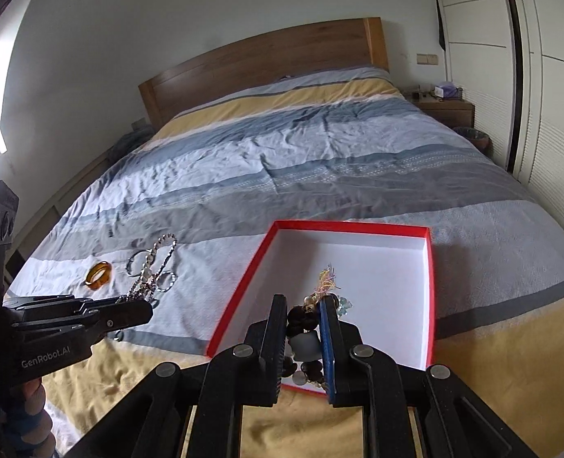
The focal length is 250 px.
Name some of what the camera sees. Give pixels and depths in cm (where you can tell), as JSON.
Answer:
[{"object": "pale tassel", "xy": [326, 282]}, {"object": "strand", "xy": [153, 261]}, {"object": "box", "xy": [430, 286], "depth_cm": 22.2}, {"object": "dark bead bracelet", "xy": [301, 318]}]

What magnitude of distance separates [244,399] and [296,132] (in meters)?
0.829

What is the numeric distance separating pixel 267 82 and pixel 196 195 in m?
1.308

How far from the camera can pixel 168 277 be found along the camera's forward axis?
0.384 meters

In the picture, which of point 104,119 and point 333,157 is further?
point 104,119

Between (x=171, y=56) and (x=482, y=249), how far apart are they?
2123mm

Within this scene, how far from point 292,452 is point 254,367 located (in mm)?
167

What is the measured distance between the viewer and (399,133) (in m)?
0.618

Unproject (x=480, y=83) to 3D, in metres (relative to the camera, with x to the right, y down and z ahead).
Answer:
(1.152, -0.898, 0.962)

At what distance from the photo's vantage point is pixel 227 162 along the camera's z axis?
2.406ft

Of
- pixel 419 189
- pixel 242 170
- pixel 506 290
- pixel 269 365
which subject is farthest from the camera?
pixel 242 170

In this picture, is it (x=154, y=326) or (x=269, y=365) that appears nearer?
(x=269, y=365)

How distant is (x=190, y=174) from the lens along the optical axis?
0.746 metres

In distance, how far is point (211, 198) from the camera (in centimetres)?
56.1

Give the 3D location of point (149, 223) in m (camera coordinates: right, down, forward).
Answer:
(-0.324, -0.016, 0.554)

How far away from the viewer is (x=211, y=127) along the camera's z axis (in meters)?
1.228

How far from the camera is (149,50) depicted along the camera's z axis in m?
1.408

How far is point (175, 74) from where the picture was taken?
152.9 centimetres
